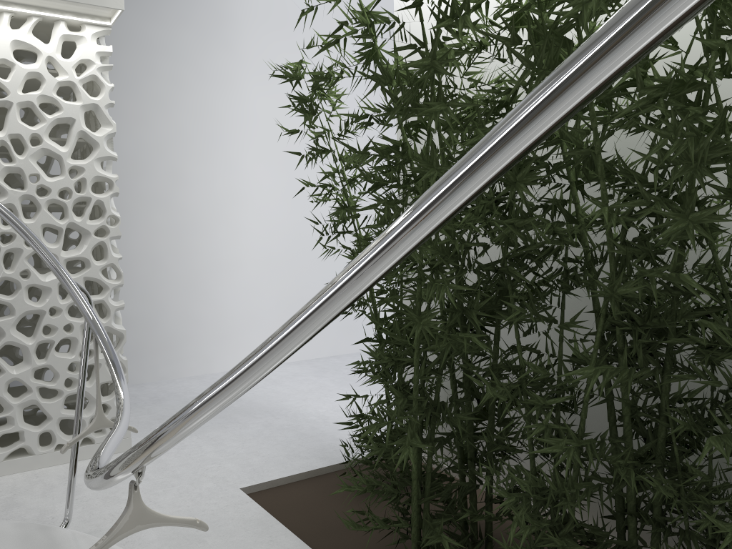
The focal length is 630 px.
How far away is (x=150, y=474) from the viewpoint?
427 centimetres

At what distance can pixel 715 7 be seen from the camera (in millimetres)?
2279

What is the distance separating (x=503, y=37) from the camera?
203 cm

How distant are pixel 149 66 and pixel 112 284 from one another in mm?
3314

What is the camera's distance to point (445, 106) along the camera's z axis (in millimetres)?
2198

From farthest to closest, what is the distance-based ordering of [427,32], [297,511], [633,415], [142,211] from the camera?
[142,211], [427,32], [297,511], [633,415]

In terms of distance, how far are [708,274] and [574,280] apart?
478 mm

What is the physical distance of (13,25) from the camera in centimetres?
448

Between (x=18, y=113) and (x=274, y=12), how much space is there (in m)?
4.18

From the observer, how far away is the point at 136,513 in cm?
162

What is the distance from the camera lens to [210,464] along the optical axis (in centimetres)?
443

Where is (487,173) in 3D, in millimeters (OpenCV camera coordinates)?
(170, -142, 889)

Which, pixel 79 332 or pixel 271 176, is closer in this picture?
pixel 79 332

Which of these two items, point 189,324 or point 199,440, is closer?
point 199,440

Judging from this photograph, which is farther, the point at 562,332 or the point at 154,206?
the point at 154,206

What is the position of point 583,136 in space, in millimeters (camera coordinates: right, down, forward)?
(849, -537, 2472)

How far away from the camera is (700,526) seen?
214cm

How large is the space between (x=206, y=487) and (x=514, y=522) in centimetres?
231

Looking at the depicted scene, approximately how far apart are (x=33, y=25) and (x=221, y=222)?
3343 mm

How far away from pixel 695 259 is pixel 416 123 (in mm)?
1483

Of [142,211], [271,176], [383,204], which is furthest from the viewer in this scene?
[271,176]

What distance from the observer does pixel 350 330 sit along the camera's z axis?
27.8 feet

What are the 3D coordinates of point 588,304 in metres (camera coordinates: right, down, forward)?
(1.14, 0.15, 3.25)
